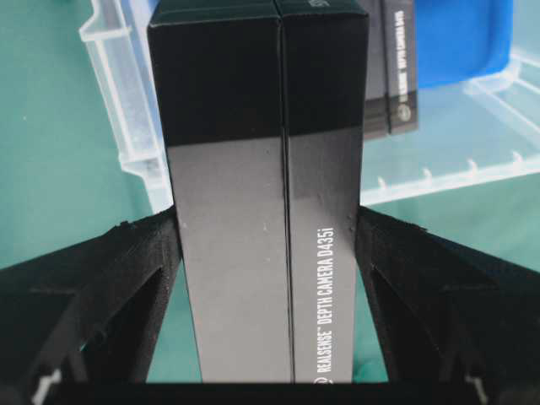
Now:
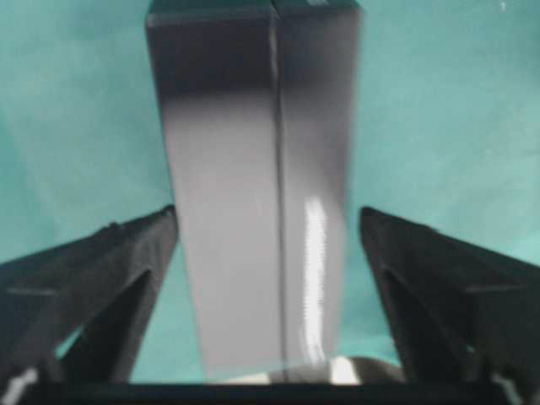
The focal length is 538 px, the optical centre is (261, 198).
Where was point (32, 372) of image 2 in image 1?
on the gripper
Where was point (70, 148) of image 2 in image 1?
hidden
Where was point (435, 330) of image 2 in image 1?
on the gripper
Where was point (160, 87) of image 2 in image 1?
moved
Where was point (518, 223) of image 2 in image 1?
hidden
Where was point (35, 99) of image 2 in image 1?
hidden
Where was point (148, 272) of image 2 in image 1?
on the gripper
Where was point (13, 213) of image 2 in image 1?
hidden
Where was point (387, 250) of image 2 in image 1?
on the gripper
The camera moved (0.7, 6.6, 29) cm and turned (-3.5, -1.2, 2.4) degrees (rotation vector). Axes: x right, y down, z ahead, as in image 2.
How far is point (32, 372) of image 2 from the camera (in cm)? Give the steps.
Same point in image 1: it moves with the camera, so can't triangulate
Estimated depth ≈ 8.8 cm
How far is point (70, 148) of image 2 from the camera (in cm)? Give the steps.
Same point in image 1: hidden, so can't triangulate
Estimated depth ≈ 25.9 cm
